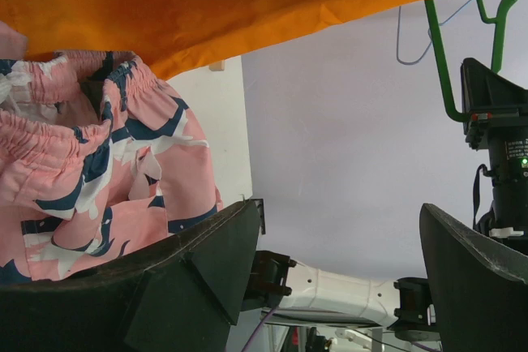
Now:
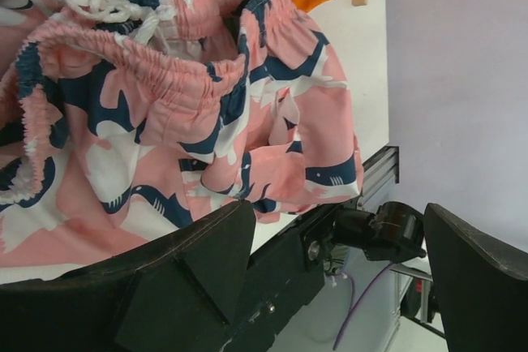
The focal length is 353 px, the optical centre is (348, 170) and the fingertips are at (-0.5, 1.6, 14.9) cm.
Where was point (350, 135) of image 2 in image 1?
[212, 188]
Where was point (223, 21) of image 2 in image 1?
[80, 86]
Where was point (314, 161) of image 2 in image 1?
[177, 214]
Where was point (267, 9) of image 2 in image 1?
[128, 78]
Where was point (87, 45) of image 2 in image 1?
out of view
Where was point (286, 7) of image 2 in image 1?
[147, 77]
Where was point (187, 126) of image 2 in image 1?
[49, 184]
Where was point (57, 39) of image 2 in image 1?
out of view
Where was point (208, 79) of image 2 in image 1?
[74, 141]
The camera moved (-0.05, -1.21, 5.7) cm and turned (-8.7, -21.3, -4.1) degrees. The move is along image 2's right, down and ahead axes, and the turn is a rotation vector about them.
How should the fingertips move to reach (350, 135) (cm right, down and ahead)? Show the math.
Same point in image 1: (212, 188)
Lens distortion: small
Without the rotation = (212, 188) rotated by (8.7, 21.3, 4.1) degrees = (350, 130)
Disparity in y = 130 - 135 = -5 px, too small to triangulate
Depth by eye ≈ 31.3 cm
Right of the camera = (x - centre x) · depth / focal length = (350 - 348) · 31.3 / 353 = 0.2 cm
Down from the camera = (y - centre y) · depth / focal length = (135 - 170) · 31.3 / 353 = -3.1 cm
Offset = (right, down, depth) - fingertips = (0.2, -3.1, 31.3) - (-0.5, 1.6, 14.9) = (0.7, -4.7, 16.4) cm
Is that point where the fingertips would close? no
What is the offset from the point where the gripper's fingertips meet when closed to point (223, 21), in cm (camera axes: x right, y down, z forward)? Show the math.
Same point in image 1: (80, 86)
Lens distortion: small, but the parallax is too slight for a reliable depth
Depth by eye ≈ 24.7 cm
Right of the camera ≈ -8.9 cm
Down from the camera ≈ -10.5 cm
Offset = (right, down, depth) - fingertips = (-8.9, -10.5, 24.7) - (-0.5, 1.6, 14.9) = (-8.4, -12.1, 9.8) cm
Is that point where the fingertips would close? no
